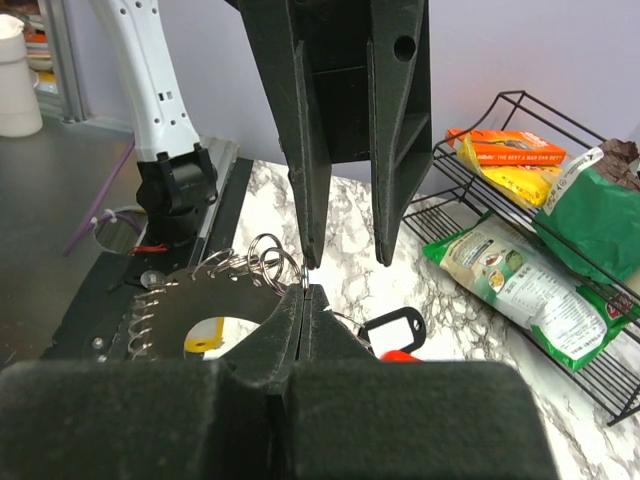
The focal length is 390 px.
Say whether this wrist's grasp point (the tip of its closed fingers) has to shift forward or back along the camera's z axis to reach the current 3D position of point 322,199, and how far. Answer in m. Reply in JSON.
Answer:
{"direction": "forward", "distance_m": 0.025}

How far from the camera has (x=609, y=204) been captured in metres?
0.454

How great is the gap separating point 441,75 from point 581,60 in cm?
23.6

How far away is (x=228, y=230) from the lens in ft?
2.010

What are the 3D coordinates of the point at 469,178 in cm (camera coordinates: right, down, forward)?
(30.0, -13.0, 80.1)

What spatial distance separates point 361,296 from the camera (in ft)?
1.894

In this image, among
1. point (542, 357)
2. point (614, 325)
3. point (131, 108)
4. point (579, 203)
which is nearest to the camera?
point (131, 108)

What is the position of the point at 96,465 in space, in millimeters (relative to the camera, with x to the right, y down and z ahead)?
(-17, 17, 29)

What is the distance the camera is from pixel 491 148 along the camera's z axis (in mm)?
625

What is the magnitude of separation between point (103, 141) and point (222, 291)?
664 mm

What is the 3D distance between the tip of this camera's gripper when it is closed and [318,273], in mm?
442

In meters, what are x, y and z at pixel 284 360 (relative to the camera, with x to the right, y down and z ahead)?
(-0.008, 0.024, 0.080)

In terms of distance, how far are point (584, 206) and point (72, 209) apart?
2.255 feet

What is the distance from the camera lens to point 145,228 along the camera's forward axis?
22.39 inches

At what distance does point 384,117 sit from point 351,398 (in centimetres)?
13.2

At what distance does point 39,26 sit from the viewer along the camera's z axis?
700mm

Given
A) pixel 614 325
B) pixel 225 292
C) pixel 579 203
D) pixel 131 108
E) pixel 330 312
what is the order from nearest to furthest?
pixel 330 312, pixel 225 292, pixel 131 108, pixel 579 203, pixel 614 325

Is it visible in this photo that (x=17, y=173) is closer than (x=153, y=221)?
No

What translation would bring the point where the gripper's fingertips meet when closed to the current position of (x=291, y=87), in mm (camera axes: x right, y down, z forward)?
(-6, -81, 6)

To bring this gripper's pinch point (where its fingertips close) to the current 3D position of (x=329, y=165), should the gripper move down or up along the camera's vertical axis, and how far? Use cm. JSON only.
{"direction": "up", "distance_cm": 5.9}

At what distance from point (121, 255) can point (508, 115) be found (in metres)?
0.697

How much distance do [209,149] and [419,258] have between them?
443 millimetres

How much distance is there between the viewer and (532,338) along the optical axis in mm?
595

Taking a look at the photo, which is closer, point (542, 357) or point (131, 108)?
point (131, 108)

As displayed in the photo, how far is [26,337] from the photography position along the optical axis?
1.370ft

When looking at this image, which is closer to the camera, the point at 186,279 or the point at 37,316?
the point at 186,279

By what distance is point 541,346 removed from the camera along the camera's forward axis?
1.909ft
